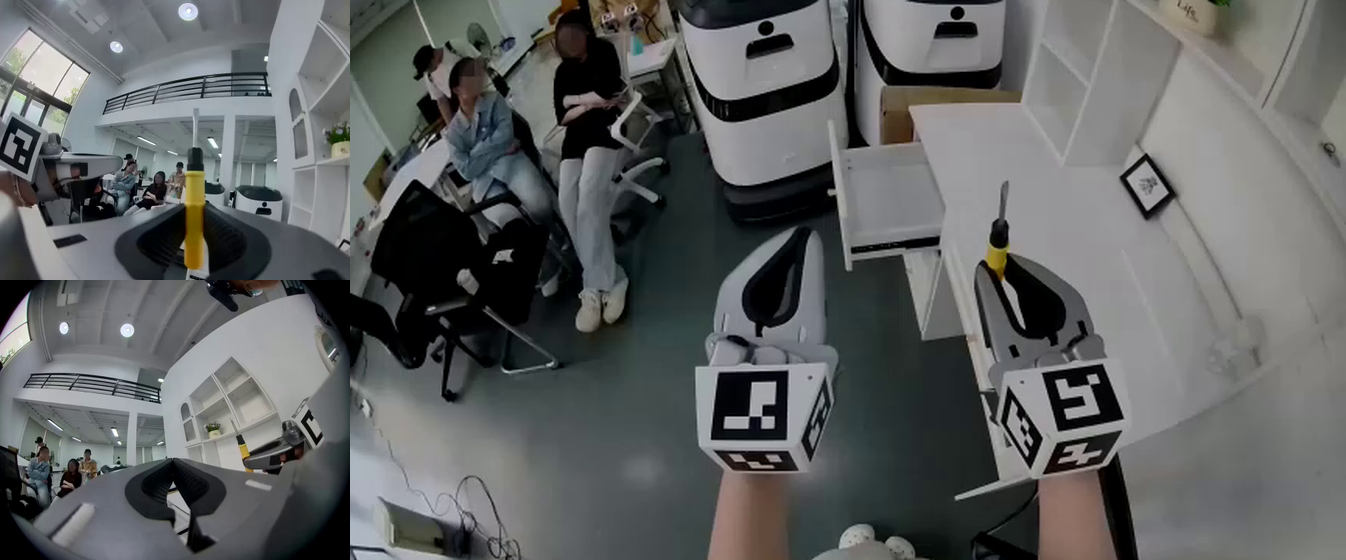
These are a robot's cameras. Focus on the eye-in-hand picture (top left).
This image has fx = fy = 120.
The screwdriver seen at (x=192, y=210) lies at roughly 0.10 meters from the camera.
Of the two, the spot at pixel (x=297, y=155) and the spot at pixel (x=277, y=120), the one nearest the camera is the spot at pixel (x=297, y=155).
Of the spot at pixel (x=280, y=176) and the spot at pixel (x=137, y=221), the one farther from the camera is the spot at pixel (x=280, y=176).
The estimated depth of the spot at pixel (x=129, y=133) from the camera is 5.56 meters.
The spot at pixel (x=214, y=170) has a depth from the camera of 5.41 meters.
